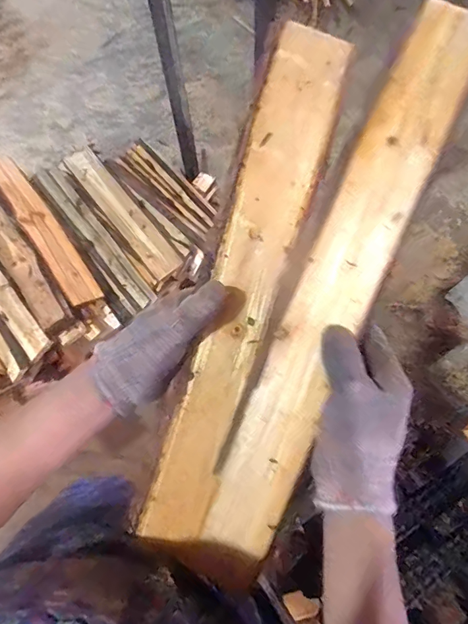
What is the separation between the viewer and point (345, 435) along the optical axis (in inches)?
12.48

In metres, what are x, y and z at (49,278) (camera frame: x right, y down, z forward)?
(-0.436, -0.080, 0.990)

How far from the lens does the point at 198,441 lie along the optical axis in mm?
392

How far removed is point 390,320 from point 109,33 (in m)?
1.873

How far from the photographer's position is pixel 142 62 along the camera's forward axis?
6.428ft

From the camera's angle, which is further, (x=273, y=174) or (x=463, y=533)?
(x=463, y=533)

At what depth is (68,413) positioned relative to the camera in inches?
14.13

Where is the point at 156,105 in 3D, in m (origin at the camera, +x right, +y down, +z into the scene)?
(-0.346, -0.920, 1.870)

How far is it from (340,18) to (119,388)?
7.214 feet

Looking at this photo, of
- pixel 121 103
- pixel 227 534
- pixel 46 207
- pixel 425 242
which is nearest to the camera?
pixel 227 534

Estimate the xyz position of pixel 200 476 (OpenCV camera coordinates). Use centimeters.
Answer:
(-3.2, 15.4, 39.2)

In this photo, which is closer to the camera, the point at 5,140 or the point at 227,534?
the point at 227,534

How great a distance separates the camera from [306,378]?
34.5 centimetres

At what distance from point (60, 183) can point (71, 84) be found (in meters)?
1.094

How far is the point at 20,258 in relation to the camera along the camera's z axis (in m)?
0.996

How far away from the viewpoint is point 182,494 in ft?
1.283

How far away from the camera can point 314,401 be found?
34.4cm

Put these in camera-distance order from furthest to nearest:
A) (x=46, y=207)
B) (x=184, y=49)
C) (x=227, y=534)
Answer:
(x=184, y=49)
(x=46, y=207)
(x=227, y=534)

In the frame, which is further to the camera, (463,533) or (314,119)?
(463,533)

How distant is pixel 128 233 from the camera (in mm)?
1130

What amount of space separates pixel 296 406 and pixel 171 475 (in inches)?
5.50

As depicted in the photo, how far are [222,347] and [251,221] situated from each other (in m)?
0.118

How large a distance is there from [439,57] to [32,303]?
891 mm
